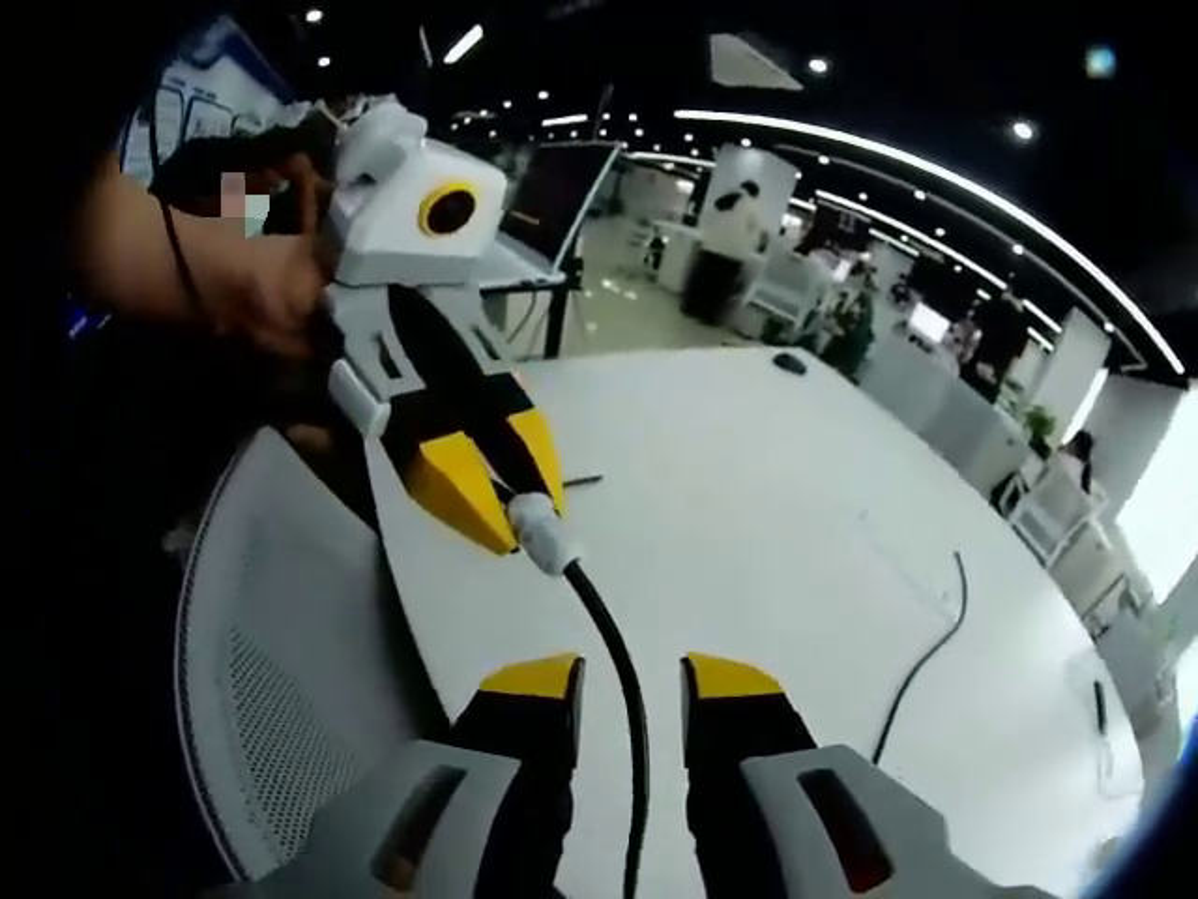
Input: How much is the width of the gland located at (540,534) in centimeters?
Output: Something like 1.8cm.
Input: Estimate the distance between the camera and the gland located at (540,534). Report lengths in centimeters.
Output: 13.8cm, roughly.
